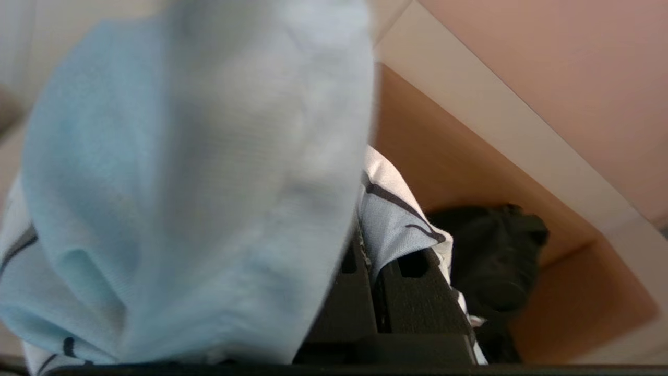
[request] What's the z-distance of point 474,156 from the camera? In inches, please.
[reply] 30.1 in.
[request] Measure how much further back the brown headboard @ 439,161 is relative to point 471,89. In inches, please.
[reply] 4.5 in.
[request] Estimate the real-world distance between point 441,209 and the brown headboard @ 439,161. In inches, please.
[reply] 5.8 in.
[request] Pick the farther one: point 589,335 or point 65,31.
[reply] Point 589,335.
